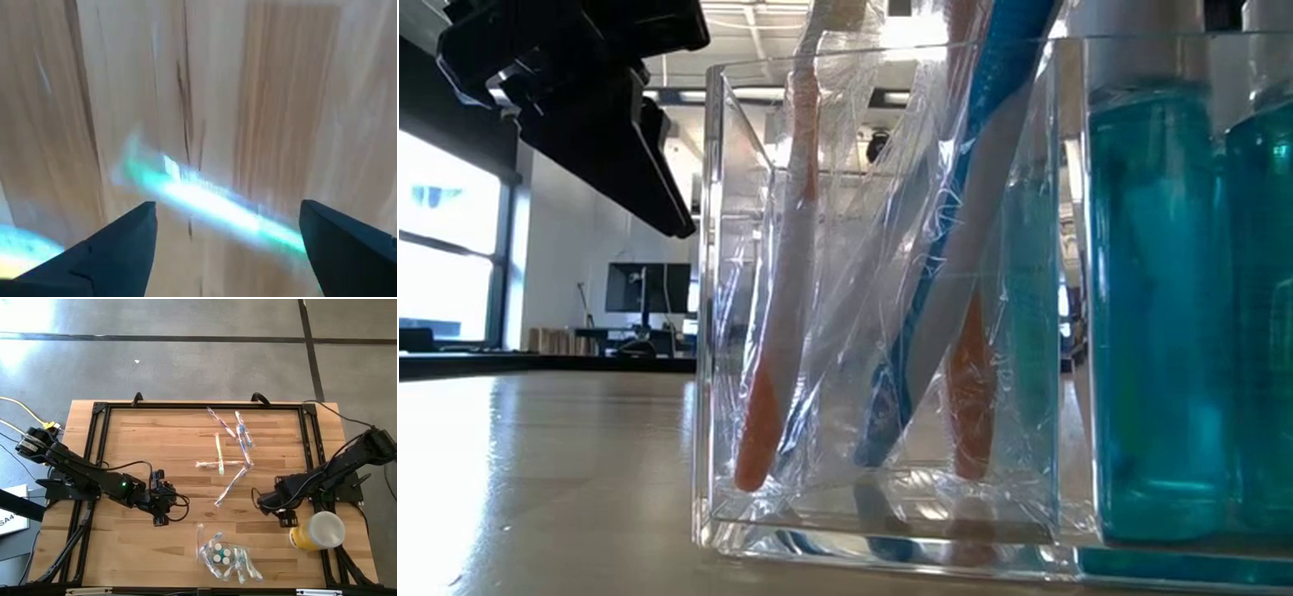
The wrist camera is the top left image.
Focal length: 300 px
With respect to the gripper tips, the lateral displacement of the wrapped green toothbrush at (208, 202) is 9 millimetres left.
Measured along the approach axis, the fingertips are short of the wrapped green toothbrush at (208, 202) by 11 millimetres.
